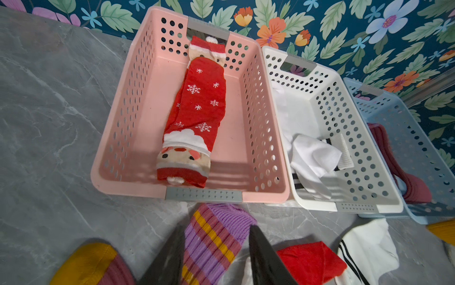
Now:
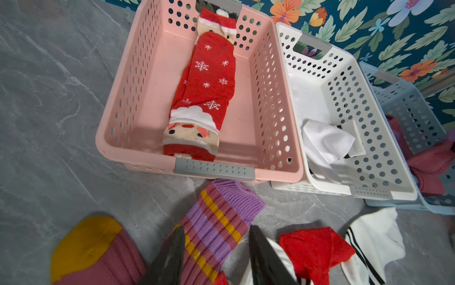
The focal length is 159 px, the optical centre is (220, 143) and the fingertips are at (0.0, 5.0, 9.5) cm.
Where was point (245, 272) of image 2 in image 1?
out of view
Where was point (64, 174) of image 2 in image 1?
[62, 202]
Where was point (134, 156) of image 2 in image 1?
[126, 188]
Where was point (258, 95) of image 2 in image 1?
[248, 114]
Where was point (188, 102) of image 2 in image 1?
[181, 125]
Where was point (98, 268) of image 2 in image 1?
out of view
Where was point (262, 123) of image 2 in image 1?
[252, 141]
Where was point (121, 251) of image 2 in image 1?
[116, 278]
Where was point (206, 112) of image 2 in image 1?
[197, 135]
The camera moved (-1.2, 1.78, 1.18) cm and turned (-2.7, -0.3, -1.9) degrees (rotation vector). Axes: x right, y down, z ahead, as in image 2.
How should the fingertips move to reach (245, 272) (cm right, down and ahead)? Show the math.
Same point in image 1: out of view, so can't triangulate
Estimated depth ≈ 18.7 cm
Right of the camera ≈ 3.0 cm
Down from the camera ≈ 14.2 cm
Offset = (right, down, depth) − fingertips = (3.0, 14.2, 18.7) − (0.0, 5.0, 9.5) = (3.0, 9.2, 9.2) cm
Would closing now pinch that exact spot? no
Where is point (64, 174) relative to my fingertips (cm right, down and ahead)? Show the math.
Same point in image 1: (62, 202)
Lens distortion: small, but non-square pixels can throw off triangulation
Estimated depth ≈ 18.1 cm
Right of the camera ≈ -17.7 cm
Down from the camera ≈ 3.3 cm
Offset = (right, down, depth) − fingertips = (-17.7, 3.3, 18.1) − (0.0, 5.0, 9.5) = (-17.7, -1.7, 8.6) cm
Would closing now pinch that exact spot? no
